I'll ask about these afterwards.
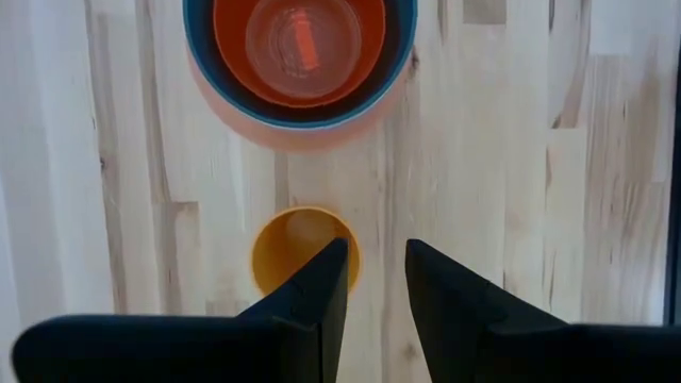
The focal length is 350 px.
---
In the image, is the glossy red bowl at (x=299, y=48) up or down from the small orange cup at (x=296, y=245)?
Up
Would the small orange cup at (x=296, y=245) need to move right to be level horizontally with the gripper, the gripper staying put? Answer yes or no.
Yes
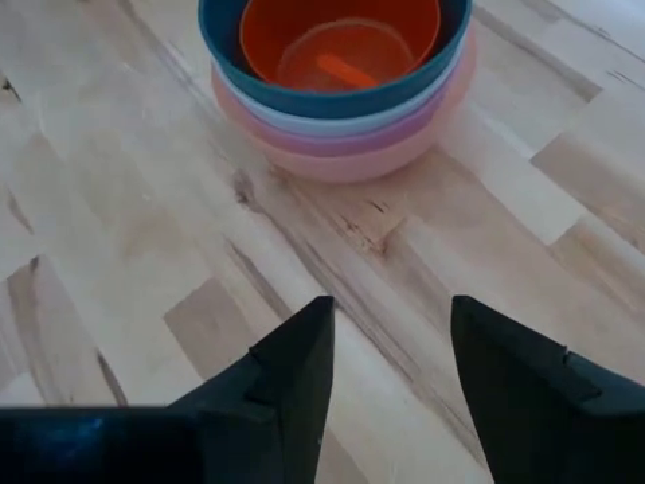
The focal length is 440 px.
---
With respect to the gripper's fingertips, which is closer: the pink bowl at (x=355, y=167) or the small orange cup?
The pink bowl
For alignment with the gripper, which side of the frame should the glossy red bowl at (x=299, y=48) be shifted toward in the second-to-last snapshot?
Right
